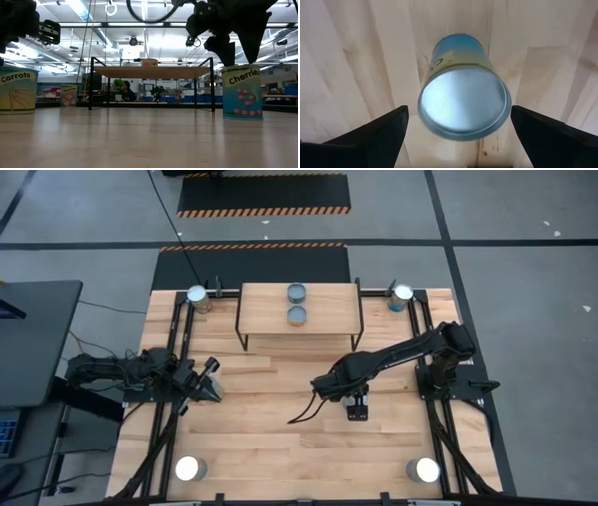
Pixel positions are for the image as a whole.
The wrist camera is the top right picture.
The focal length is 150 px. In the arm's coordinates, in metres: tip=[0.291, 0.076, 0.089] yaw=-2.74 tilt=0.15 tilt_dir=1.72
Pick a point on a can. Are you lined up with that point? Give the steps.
Can: at (460, 101)
Going straight down, the gripper lands at: (462, 105)
Gap right in the picture ≈ -0.002 m
Gap up in the picture ≈ 0.004 m
Picture right, in the arm's axes = (cos(yaw), sin(yaw)) = (cos(-2.74), sin(-2.74)) = (-0.920, -0.391)
Picture up, in the arm's axes = (-sin(yaw), cos(yaw)) = (0.391, -0.920)
Move = gap right × picture right + gap up × picture up = -0.002 × (-0.920, -0.391) + 0.004 × (0.391, -0.920) = (0.003, -0.003) m
New position = tip + move = (0.291, 0.076) + (0.003, -0.003) = (0.294, 0.073) m
Distance to move = √(0.003² + (-0.003)²) = 0.004 m
Lined up (within 0.02 m)? 0.004 < 0.02, so yes
